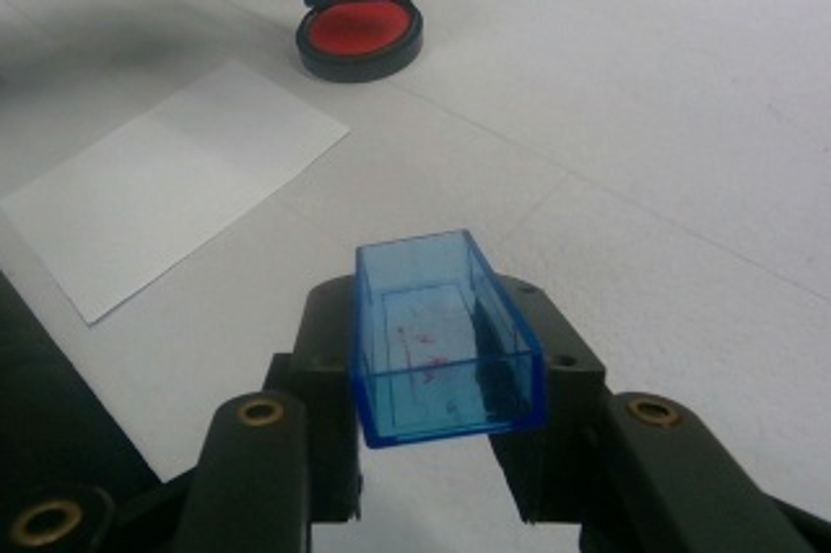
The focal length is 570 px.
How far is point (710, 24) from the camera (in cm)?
28.7
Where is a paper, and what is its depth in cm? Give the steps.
Position in the image: (120, 211)
Edge pixels: (44, 263), (286, 93)
Size in the image = sqrt((286 - 44)**2 + (263 - 93)**2) = 296 px
True size ~ 14.4 cm
Depth = focal length * true size / size in the image = 570 * 14.4 / 296 = 27.7 cm
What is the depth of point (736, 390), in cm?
18.1
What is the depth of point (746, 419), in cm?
17.5
